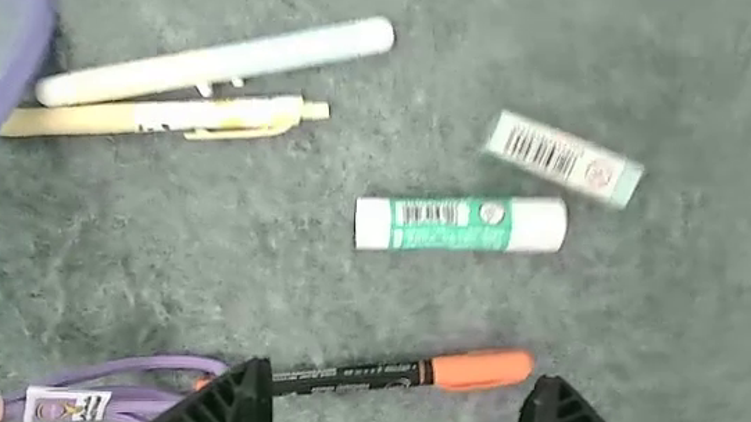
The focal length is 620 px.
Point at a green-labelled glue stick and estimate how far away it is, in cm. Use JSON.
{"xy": [461, 221], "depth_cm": 24.3}
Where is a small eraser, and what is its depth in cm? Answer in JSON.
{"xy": [561, 157], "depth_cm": 24.4}
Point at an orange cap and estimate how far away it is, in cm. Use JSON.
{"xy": [482, 369], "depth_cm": 25.7}
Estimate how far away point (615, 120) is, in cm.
25.7
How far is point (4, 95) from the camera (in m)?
0.24
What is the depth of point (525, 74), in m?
0.26
